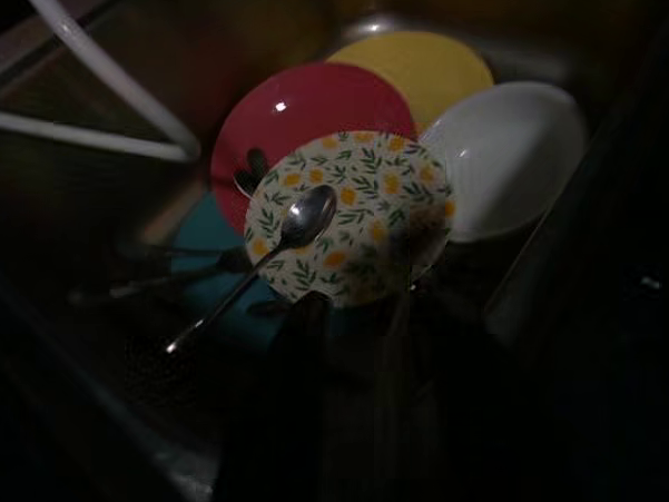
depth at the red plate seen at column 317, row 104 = 48.3 cm
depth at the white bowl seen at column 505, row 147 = 41.6 cm
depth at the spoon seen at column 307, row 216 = 41.4 cm
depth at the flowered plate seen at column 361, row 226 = 40.0 cm
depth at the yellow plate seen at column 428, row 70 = 51.9 cm
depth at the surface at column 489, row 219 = 40.2 cm
